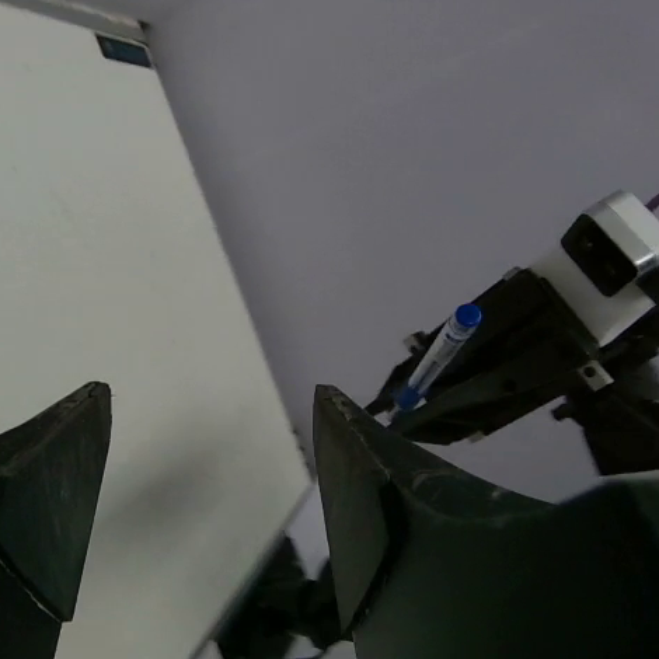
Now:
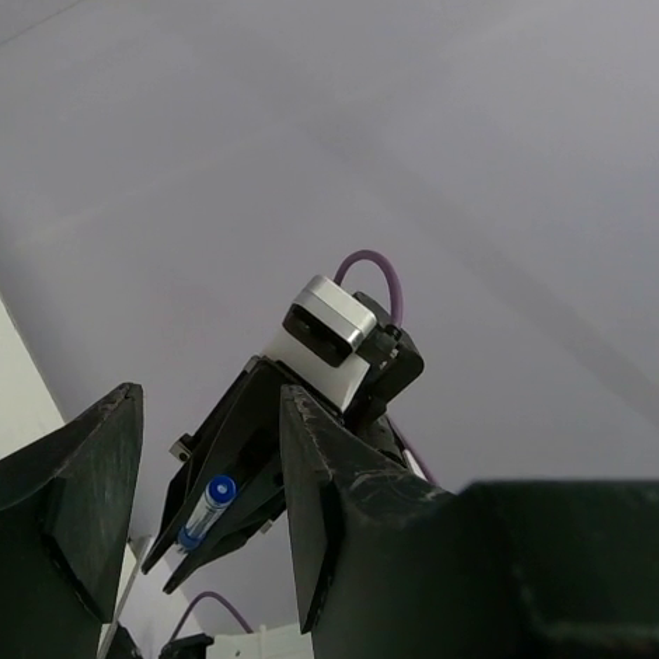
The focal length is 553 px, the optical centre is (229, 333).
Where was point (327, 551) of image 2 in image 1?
on the gripper
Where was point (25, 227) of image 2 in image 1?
[239, 151]
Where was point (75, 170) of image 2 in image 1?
[289, 92]
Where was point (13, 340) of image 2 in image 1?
[218, 255]
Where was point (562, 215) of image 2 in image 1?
out of view
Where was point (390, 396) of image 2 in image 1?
moved
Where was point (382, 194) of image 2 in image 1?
[647, 107]
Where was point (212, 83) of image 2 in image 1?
out of view
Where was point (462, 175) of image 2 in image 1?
out of view
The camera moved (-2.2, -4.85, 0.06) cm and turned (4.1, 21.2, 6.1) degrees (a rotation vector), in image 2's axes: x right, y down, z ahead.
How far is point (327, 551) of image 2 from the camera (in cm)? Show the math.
Match in image 1: it moves with the camera, so can't triangulate
Estimated depth ≈ 8.4 cm
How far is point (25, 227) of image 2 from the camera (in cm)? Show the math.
Match in image 1: (239, 151)
Lens distortion: small
With the camera's turn undone = (239, 151) rotated by (-4.1, -21.2, -6.1) degrees = (9, 194)
Parallax in y = 194 - 227 = -33 px
Pixels from centre = 194 - 333 = -139 px
Depth = (focal length * move down - pixels from centre * move ahead) / parallax = (553 * (-4.85) - (-139) * 0.06) / (-33) = (-2682.05 - (-8.34)) / (-33) = -2673.71 / (-33) = 81.0 cm
